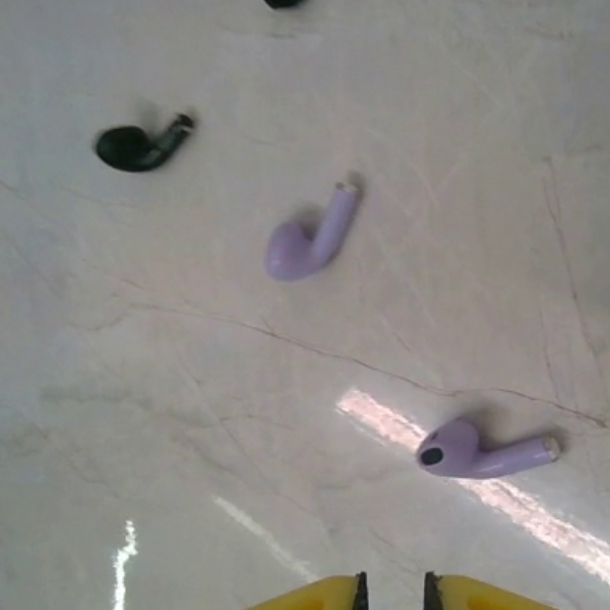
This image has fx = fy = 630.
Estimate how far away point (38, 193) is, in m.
0.236
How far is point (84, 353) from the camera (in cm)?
24.1
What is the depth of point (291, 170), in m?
0.169
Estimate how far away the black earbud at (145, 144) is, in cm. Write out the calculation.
Physical size ≈ 1.3 cm
Opposite edges: (143, 129), (151, 170)
Size in the image = √((151 − 143)² + (170 − 129)²) = 42 px
Depth = focal length × physical size ÷ size in the image = 630 × 1.3 ÷ 42 = 19.5 cm
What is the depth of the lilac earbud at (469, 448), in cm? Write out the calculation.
Physical size ≈ 3.2 cm
Opposite edges: (418, 448), (559, 448)
Size in the image = 559 − 418 = 141 px
Depth = focal length × physical size ÷ size in the image = 630 × 3.2 ÷ 141 = 14.3 cm
